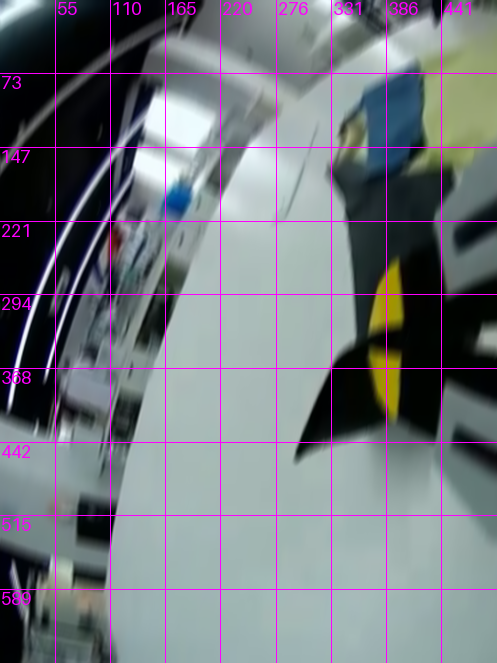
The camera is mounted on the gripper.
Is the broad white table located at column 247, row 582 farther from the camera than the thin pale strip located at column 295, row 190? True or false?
False

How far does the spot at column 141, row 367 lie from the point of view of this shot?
Around 216.7 centimetres

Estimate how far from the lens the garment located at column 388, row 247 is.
Around 23.6 centimetres

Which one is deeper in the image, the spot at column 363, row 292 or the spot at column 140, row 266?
The spot at column 140, row 266

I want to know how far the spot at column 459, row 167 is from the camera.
Around 17.2 centimetres

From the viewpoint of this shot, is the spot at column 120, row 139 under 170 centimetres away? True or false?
False

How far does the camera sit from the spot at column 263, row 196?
Around 61.4 centimetres

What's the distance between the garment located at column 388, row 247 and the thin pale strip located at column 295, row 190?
Around 30.7 centimetres

